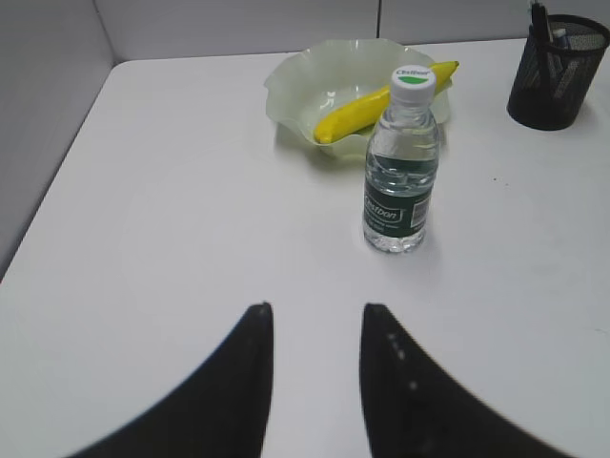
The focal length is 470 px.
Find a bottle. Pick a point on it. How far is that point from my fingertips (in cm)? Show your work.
Where the fingertips would meet: pixel (316, 348), depth ≈ 12.0 cm
Bottle: pixel (403, 143), depth ≈ 34.9 cm
Ahead = object depth - fingertip depth = 34.9 - 12.0 = 22.9 cm
Right of the fingertips ≈ 7.0 cm
Down from the fingertips ≈ -8.5 cm
Distance = √(ahead² + right² + down²) = √(22.9² + 7.0² + (-8.5)²) = 25.4 cm
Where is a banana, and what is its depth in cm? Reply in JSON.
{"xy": [363, 112], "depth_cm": 53.8}
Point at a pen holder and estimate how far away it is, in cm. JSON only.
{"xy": [556, 72], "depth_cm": 50.2}
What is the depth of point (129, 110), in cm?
62.5
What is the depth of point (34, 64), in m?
0.51
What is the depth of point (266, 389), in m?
0.11
